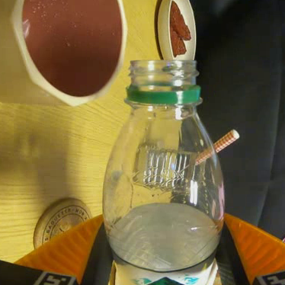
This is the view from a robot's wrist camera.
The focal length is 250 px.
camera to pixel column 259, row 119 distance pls Depth: 57.4 centimeters.
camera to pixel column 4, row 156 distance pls Depth: 16.9 centimeters.
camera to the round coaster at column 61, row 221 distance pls Depth: 22.8 centimeters.
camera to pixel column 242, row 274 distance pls Depth: 8.1 centimeters.
